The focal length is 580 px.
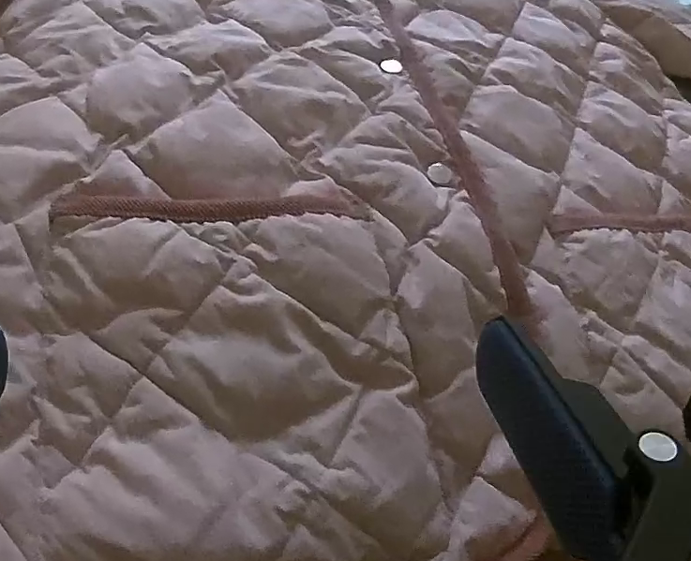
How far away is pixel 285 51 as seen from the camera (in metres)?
0.339

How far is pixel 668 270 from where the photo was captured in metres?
0.294

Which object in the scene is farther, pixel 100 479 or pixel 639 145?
pixel 639 145

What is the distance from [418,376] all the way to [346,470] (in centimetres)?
5.1

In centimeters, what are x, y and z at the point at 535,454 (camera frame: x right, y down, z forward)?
(3.5, 3.2, 9.8)

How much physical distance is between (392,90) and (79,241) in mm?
209

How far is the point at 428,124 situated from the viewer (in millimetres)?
324

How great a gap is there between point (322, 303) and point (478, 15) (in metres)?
0.311

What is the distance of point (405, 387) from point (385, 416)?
0.016m

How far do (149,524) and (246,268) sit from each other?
109 millimetres

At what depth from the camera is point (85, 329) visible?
0.203 metres

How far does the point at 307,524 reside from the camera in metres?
0.189

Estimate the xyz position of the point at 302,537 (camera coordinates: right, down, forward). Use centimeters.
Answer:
(-1.1, 8.9, 18.6)

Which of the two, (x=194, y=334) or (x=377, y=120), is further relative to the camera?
(x=377, y=120)

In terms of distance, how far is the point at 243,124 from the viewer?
283 millimetres

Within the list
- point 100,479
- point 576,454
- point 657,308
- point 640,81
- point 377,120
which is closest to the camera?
point 576,454

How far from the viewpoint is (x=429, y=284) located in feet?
0.840

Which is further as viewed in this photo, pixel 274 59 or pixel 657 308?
pixel 274 59

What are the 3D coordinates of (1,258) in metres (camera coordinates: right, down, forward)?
(-0.134, -0.004, 0.199)

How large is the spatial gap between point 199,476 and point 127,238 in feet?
0.333

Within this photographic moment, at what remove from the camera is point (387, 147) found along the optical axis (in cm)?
30.4

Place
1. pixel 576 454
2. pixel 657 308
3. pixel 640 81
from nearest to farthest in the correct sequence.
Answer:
pixel 576 454 → pixel 657 308 → pixel 640 81

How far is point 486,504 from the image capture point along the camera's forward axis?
217mm
